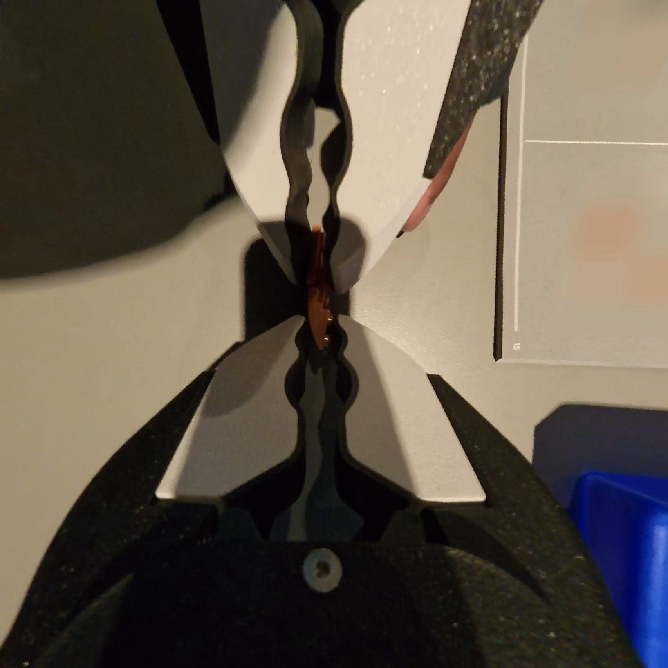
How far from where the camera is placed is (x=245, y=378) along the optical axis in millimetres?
91

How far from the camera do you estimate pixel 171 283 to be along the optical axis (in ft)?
0.48

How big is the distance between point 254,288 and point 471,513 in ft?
0.39

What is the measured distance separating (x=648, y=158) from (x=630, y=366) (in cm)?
9.0

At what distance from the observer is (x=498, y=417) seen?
148 mm

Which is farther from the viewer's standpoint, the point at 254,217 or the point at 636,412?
the point at 636,412

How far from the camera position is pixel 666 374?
5.89 inches

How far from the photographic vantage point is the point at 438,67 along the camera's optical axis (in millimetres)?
79

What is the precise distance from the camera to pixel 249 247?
0.15 meters

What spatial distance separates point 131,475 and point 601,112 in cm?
21.6

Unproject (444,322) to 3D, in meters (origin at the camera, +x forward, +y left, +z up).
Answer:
(0.148, -0.049, 0.005)

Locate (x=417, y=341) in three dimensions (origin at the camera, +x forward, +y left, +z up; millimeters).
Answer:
(148, -36, -4)

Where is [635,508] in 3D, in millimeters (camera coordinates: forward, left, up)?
(101, -90, -53)

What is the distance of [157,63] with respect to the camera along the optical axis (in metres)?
0.15

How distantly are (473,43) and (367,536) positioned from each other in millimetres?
169

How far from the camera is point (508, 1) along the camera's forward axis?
0.07 meters

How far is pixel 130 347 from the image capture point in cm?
14.5

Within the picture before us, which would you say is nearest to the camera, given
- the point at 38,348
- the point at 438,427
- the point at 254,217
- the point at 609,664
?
the point at 609,664

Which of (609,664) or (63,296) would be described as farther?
(63,296)

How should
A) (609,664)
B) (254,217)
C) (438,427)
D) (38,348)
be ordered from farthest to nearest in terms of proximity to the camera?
1. (38,348)
2. (254,217)
3. (438,427)
4. (609,664)

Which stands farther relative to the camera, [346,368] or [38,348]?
[38,348]

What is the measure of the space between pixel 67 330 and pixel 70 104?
0.10 metres

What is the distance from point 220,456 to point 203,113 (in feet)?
0.32
